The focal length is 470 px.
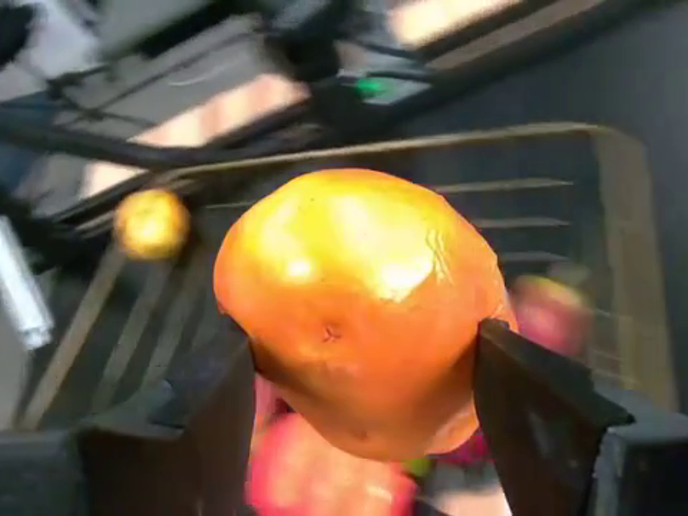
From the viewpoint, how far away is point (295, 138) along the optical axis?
0.503 m

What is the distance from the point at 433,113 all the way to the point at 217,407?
42.5 cm

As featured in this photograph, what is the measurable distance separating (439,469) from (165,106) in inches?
23.85

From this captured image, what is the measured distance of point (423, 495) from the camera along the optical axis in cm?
26.2

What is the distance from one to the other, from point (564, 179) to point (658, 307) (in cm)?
11.7

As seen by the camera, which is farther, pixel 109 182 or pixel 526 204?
pixel 109 182

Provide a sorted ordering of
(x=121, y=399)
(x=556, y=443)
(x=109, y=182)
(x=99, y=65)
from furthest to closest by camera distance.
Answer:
(x=99, y=65) > (x=109, y=182) > (x=121, y=399) > (x=556, y=443)

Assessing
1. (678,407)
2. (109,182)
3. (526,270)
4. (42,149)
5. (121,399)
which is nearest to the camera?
(678,407)

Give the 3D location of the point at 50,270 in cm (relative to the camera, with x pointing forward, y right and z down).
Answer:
(55.0, -35.7, 1.5)

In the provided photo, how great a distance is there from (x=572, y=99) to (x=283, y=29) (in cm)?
24.7

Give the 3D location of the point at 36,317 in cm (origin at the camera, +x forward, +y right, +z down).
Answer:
(48.0, -32.8, 6.3)

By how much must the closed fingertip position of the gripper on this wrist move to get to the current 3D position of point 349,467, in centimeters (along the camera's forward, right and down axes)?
(11.7, -0.5, 8.4)

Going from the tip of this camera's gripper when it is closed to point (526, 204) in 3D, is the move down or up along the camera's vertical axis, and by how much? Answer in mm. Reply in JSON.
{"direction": "up", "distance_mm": 59}

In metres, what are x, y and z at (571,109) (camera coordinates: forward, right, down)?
(0.388, 0.188, -0.123)

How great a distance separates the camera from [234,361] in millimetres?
81

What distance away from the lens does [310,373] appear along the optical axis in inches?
3.65

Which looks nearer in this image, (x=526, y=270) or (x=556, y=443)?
(x=556, y=443)

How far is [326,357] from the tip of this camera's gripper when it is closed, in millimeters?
21

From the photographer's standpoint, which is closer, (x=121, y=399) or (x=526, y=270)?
(x=526, y=270)

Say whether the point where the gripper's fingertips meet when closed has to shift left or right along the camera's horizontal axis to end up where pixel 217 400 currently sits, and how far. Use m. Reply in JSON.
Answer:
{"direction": "left", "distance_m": 0.026}

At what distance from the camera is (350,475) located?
22.5 centimetres

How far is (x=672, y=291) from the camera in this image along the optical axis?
28.4 centimetres

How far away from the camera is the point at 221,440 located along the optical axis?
0.234 ft

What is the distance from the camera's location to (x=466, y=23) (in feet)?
1.594

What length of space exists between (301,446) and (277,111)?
0.408 meters

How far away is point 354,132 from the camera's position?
46.7 centimetres

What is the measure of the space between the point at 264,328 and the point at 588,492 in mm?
60
